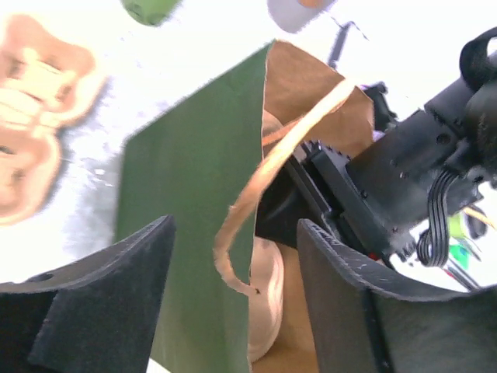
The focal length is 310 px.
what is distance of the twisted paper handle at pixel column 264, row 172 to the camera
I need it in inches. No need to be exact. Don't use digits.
five inches
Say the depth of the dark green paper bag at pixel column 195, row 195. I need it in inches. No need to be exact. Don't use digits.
eight inches
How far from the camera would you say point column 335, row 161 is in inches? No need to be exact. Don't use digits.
seven inches
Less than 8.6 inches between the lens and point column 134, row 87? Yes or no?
no
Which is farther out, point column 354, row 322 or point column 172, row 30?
point column 172, row 30
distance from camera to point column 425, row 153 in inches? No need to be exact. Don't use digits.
six inches
